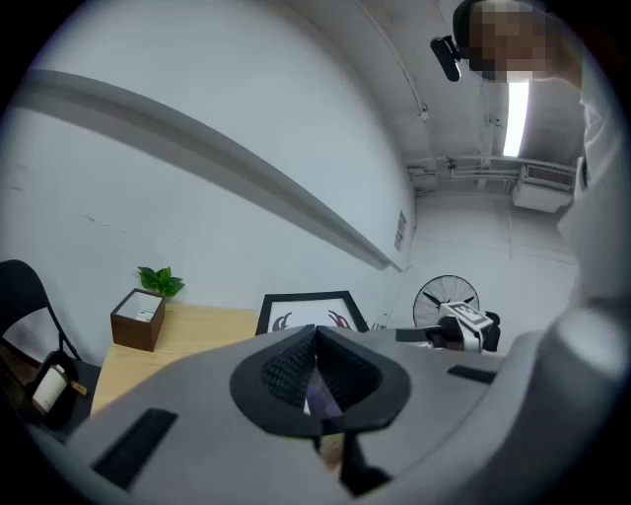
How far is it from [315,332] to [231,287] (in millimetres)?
795

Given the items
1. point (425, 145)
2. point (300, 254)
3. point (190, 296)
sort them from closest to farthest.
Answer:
point (190, 296)
point (300, 254)
point (425, 145)

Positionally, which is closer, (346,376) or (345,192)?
(346,376)

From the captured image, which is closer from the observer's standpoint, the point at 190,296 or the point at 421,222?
the point at 190,296

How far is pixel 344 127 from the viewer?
96.3cm

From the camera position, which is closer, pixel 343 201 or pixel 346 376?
pixel 346 376

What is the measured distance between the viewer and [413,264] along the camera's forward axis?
2513 mm

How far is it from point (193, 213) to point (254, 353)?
2.516 ft

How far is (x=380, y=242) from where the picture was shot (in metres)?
1.567

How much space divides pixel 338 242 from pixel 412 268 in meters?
2.046

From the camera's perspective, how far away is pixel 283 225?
0.910 meters

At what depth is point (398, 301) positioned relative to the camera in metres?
2.445

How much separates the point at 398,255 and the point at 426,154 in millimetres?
1698

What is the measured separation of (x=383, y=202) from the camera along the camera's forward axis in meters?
1.538

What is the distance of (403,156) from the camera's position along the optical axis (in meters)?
1.993

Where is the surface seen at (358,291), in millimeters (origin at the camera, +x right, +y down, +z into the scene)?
(510, 459, 1705)

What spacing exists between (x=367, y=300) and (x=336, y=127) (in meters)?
1.956

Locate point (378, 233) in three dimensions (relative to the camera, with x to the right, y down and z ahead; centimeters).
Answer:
(66.6, -21.1, 150.9)

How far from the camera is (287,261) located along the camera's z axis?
968 mm

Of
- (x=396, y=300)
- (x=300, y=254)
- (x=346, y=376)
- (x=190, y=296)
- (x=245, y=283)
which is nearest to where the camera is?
(x=346, y=376)

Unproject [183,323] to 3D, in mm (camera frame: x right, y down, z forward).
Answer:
(-525, 280, 446)

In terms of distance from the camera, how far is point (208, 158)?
1.825 feet

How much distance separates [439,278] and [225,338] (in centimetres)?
210.8
